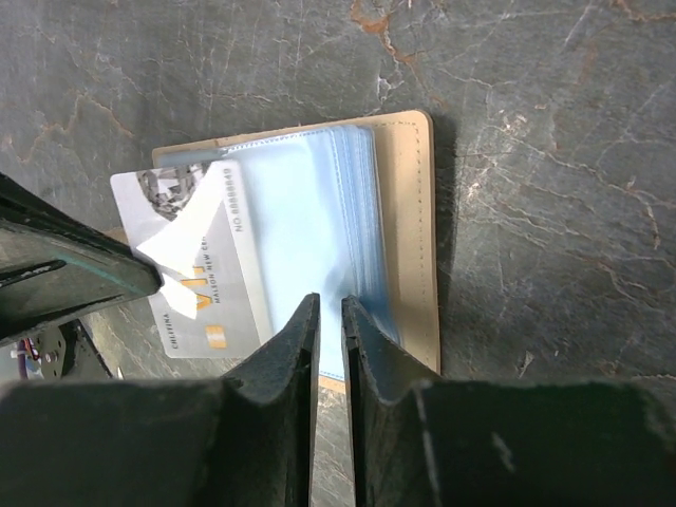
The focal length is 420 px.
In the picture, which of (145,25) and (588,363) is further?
(145,25)

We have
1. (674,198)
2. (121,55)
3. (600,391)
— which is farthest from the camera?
(121,55)

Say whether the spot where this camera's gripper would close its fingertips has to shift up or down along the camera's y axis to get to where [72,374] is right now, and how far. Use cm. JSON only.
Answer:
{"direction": "down", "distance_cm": 8.6}

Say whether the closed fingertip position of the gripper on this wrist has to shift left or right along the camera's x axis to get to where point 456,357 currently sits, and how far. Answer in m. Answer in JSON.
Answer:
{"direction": "right", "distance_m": 0.042}

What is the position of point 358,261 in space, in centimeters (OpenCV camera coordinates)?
(0.8, 0.2, 14.1)

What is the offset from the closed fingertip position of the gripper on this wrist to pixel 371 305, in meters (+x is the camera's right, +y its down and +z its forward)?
(0.014, 0.000, -0.007)

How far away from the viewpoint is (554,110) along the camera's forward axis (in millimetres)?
108

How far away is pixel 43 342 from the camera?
14.73 inches

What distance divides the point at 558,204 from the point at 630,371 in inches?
1.85

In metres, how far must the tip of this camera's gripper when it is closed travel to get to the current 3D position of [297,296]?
0.020

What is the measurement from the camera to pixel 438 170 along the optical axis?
0.130m

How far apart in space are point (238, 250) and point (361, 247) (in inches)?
2.25

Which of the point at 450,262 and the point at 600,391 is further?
the point at 450,262

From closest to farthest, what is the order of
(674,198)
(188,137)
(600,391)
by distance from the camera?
(600,391), (674,198), (188,137)

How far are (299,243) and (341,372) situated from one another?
53 mm

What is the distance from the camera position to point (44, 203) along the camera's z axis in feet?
0.569

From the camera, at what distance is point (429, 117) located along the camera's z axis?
125 millimetres

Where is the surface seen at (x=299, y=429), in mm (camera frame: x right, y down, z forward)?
(-6, 30, 72)

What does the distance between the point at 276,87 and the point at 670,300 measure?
5.81 inches

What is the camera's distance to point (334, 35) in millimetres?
146

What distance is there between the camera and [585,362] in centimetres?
11.2

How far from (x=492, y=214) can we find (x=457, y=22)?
0.186 feet

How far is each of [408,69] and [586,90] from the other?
5.2 cm

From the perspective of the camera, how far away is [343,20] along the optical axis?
0.142 meters

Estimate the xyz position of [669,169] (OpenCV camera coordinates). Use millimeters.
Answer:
(78, -20, 95)

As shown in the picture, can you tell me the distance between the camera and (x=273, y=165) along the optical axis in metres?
0.153

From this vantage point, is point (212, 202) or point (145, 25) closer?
point (212, 202)
